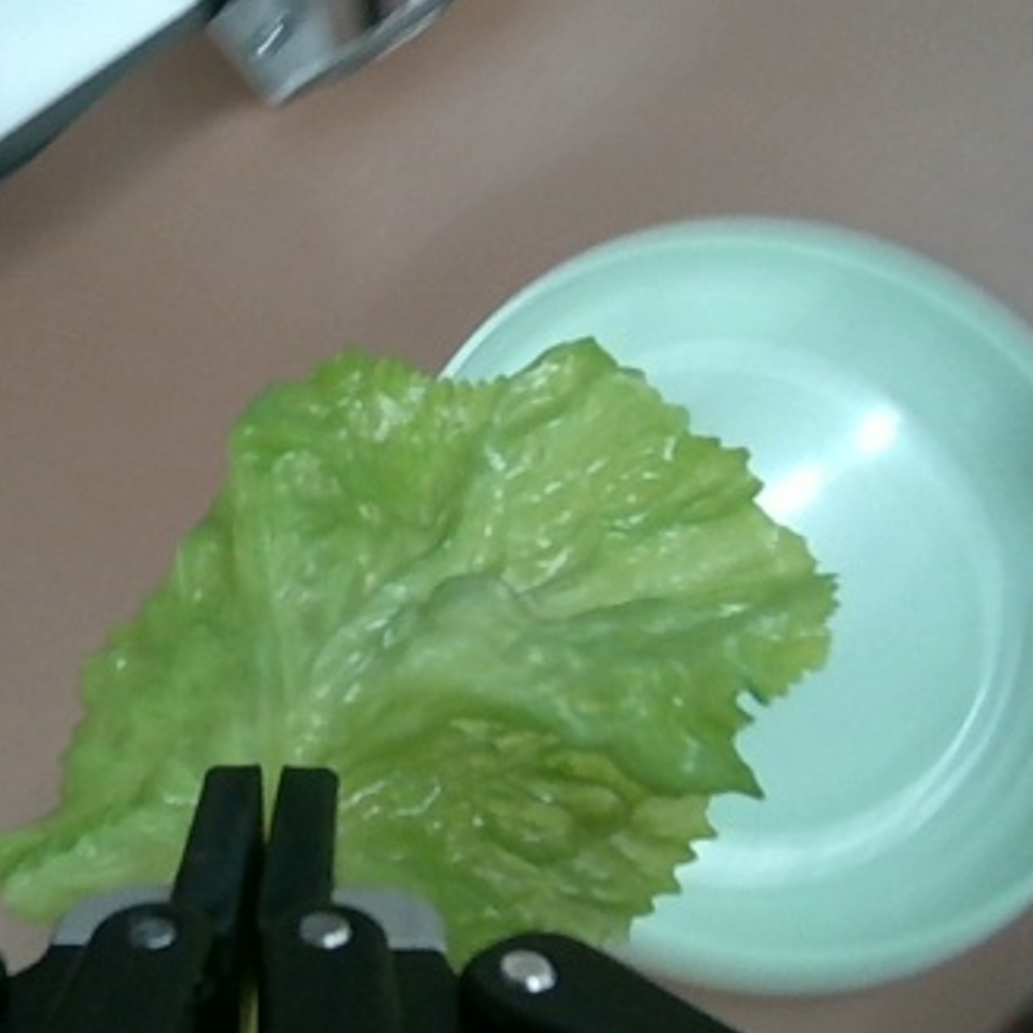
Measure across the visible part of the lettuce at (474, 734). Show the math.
True size ≈ 8.9 cm
Edges: (181, 548), (681, 865)
Size in the image = √((681 - 181)² + (865 - 548)²) = 592 px
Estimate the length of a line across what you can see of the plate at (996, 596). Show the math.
True size ≈ 19.6 cm
Edges: (730, 221), (950, 957)
Size in the image = √((950 - 730)² + (957 - 221)²) = 768 px
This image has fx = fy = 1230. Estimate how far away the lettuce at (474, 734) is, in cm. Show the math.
Depth = focal length × true size / size in the image = 1230 × 8.9 / 592 = 18.5 cm
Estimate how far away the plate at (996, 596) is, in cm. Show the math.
Depth = focal length × true size / size in the image = 1230 × 19.6 / 768 = 31.4 cm
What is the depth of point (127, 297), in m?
0.390
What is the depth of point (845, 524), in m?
0.332
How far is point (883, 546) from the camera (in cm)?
32.9
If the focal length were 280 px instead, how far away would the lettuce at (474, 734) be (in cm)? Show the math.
Depth = focal length × true size / size in the image = 280 × 8.9 / 592 = 4.2 cm
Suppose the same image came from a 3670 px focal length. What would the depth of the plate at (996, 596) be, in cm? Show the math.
Depth = focal length × true size / size in the image = 3670 × 19.6 / 768 = 93.7 cm
